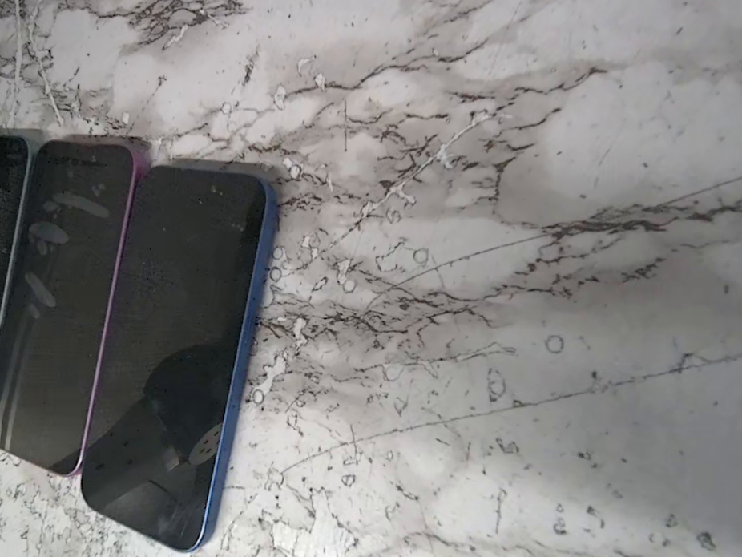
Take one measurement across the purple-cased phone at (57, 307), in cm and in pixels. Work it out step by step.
Actual size ≈ 14.6 cm
Edges: (24, 459), (94, 141)
Size in the image = √((94 − 24)² + (459 − 141)²) = 326 px
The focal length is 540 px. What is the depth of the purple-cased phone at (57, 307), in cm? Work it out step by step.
Depth = focal length × actual size ÷ size in the image = 540 × 14.6 ÷ 326 = 24.2 cm
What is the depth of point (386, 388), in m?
0.195
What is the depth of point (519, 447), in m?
0.176
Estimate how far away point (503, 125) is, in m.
0.188
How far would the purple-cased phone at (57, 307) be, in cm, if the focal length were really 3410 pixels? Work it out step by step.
Depth = focal length × actual size ÷ size in the image = 3410 × 14.6 ÷ 326 = 152.7 cm
